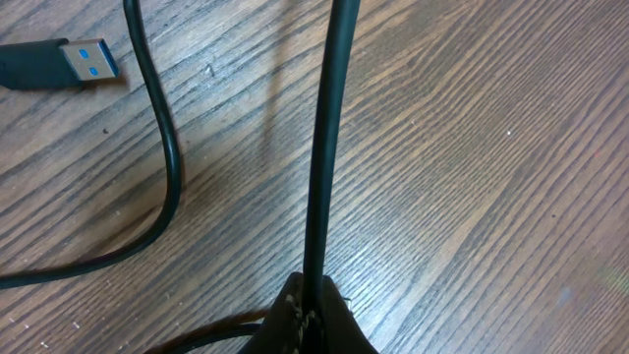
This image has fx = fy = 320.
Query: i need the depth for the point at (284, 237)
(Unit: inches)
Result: Approx. 5.9 inches.
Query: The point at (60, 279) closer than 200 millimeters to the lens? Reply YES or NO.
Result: YES.
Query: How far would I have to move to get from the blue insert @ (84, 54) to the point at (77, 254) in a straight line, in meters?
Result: Approx. 0.077 meters.
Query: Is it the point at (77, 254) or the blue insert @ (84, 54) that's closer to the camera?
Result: The blue insert @ (84, 54).
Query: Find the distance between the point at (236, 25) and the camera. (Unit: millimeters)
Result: Approx. 134 millimeters.
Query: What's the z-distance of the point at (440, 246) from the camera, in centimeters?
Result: Approx. 17.6 centimeters.
